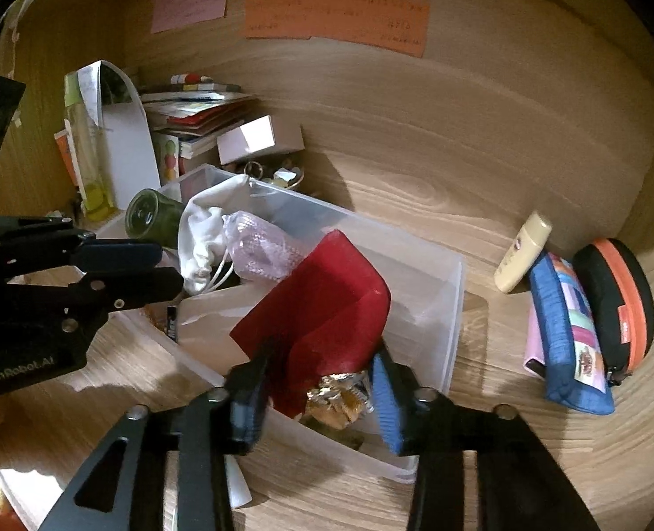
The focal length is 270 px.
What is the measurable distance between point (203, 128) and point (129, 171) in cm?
11.9

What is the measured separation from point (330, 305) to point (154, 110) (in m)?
0.265

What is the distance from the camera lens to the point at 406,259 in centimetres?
21.5

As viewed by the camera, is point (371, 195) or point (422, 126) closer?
point (422, 126)

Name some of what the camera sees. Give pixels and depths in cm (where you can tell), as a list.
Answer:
- gold trinket (337, 400): 10.0 cm
- clear plastic bin (457, 265)
- red pouch (324, 305): 12.1 cm

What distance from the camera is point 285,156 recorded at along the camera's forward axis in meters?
0.296

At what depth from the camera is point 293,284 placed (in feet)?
0.426

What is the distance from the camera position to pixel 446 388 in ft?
0.377

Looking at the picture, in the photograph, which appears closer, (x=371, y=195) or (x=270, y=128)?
(x=270, y=128)

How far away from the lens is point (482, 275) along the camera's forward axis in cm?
29.7

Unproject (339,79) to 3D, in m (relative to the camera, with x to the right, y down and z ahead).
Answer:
(0.015, -0.202, 0.247)

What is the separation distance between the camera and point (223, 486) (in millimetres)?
43

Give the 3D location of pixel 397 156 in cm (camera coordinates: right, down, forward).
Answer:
(7.9, -12.2, 28.3)

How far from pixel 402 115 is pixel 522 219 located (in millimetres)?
184

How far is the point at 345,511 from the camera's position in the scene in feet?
0.388

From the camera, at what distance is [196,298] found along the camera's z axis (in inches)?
6.26

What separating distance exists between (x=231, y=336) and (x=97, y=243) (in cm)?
9.2

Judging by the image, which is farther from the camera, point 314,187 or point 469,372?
point 314,187
